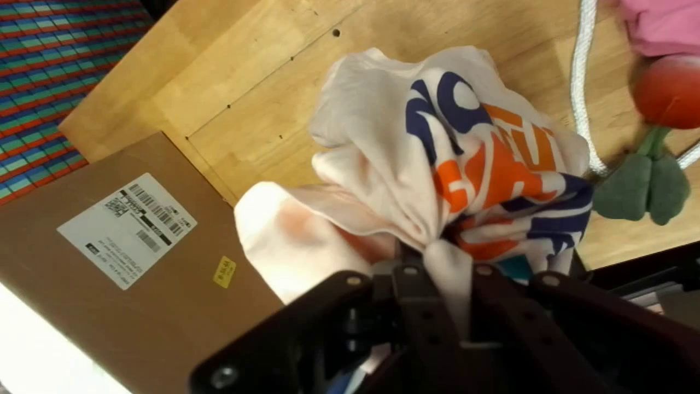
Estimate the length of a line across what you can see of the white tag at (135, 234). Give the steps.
Actual size ≈ 10.2 cm
Opposite edges: (103, 199), (157, 259)
Size in the image = sqrt((157 - 103)^2 + (259 - 199)^2) = 81 px
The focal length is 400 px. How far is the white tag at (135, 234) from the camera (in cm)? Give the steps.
Distance = focal length * actual size / size in the image = 400 * 10.2 / 81 = 50.4 cm
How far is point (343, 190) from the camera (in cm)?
16.3
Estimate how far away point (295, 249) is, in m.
0.16
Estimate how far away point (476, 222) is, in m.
0.16
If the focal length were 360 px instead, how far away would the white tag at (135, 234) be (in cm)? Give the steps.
Distance = focal length * actual size / size in the image = 360 * 10.2 / 81 = 45.3 cm
